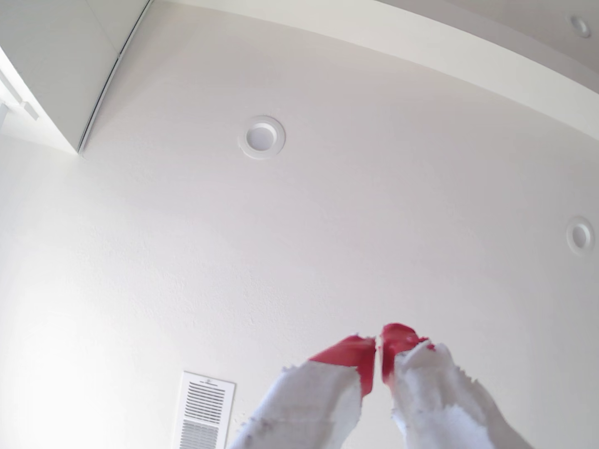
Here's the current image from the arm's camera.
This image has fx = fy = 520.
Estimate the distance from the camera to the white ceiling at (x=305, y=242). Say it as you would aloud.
Ninety centimetres.
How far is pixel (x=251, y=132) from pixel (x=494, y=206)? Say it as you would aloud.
Forty-eight centimetres.
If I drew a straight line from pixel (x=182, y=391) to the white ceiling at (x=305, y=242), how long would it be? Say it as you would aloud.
Thirty-four centimetres.
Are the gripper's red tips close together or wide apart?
The red tips are close together.
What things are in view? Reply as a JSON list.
["ceiling", "round ceiling lights", "slatted vent", "gripper fingers with red tips"]
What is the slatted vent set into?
The slatted vent is set into the white ceiling.
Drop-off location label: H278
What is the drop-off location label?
The drop-off location label is H278.
